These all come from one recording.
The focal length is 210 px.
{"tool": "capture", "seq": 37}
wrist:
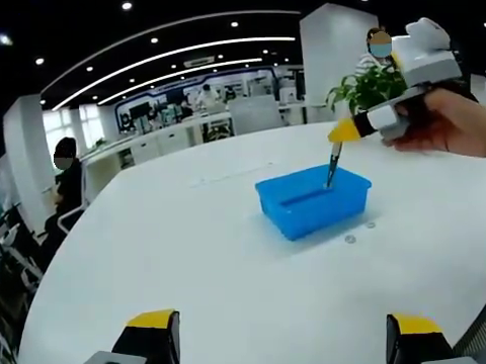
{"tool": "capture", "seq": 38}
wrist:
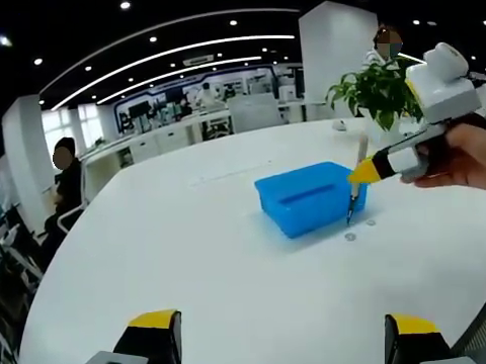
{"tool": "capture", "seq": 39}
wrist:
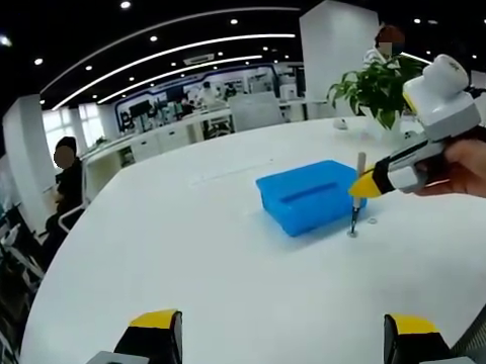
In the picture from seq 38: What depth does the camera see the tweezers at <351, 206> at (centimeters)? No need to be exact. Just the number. 26
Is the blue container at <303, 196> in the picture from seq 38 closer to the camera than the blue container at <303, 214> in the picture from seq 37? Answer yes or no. no
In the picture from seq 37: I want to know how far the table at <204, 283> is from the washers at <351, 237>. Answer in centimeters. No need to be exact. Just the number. 22
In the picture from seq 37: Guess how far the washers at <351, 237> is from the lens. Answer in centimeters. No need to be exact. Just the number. 27
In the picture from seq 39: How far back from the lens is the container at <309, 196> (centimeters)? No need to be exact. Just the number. 38
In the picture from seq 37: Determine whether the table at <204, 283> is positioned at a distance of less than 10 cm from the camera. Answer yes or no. no
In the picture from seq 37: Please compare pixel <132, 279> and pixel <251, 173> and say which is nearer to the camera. pixel <132, 279>
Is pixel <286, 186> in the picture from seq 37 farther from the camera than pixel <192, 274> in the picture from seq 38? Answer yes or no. yes
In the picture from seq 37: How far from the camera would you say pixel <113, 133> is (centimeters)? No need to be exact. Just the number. 471
